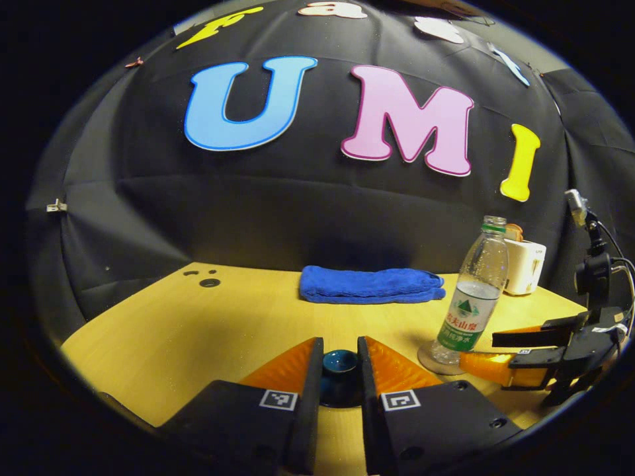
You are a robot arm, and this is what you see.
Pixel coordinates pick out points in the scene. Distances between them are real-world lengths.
Question: Measure the straight-line distance from the spot at pixel [202, 116] to the spot at pixel [393, 301].
Answer: Estimated: 65.7 cm.

Question: Say the depth of the spot at pixel [205, 276].
Answer: Roughly 51.6 cm from the viewpoint.

Question: which is deeper the spot at pixel [314, 305] or the spot at pixel [174, 330]
Answer: The spot at pixel [314, 305] is the more distant one.

Question: whether the spot at pixel [393, 301] is farther from the viewer than the spot at pixel [390, 335]
Answer: Yes.

Question: Estimate the distance from the camera to the spot at pixel [202, 116].
Answer: Estimated at 36.0 cm.

Question: the depth at the spot at pixel [378, 227]?
Answer: 49.6 cm.

